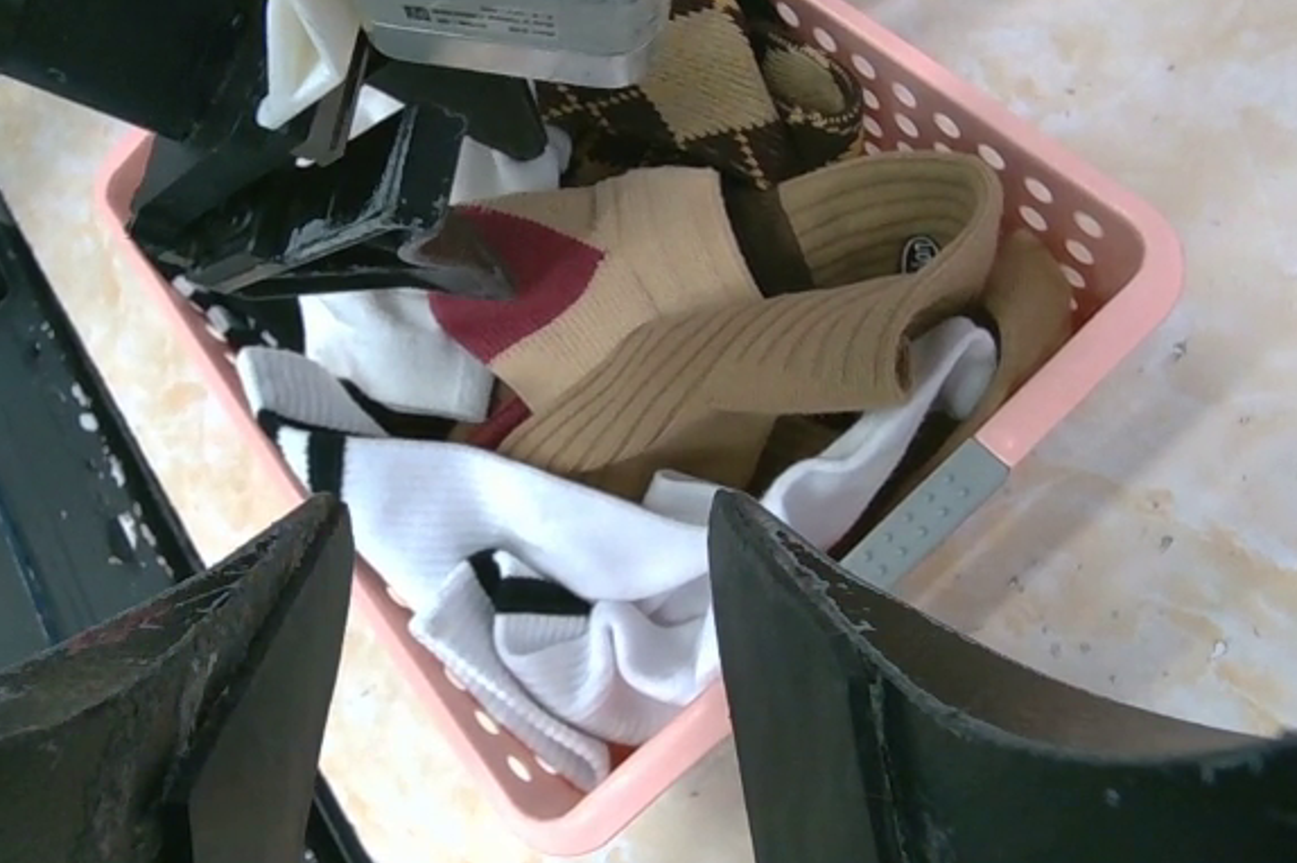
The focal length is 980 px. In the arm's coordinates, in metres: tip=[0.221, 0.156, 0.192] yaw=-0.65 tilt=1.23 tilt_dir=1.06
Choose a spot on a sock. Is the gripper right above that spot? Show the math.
Sock: at (712, 371)
Going straight down, the gripper lands at: (748, 620)
Error right in the picture ≈ 0.012 m (measured parallel to the ground, though from here the point appears left of the landing spot)
Error up in the picture ≈ 0.050 m
Picture right, in the arm's axes = (cos(yaw), sin(yaw)) = (cos(-0.65), sin(-0.65)) = (0.796, -0.605)
Picture up, in the arm's axes = (-sin(yaw), cos(yaw)) = (0.605, 0.796)
Move = error right × picture right + error up × picture up = 0.012 × (0.796, -0.605) + 0.050 × (0.605, 0.796) = (0.040, 0.033) m
Target = tip + move = (0.221, 0.156) + (0.040, 0.033) = (0.261, 0.189) m
Distance to move = √(0.040² + 0.033²) = 0.052 m
Lined up (within 0.02 m)? 0.052 ≥ 0.02, so no
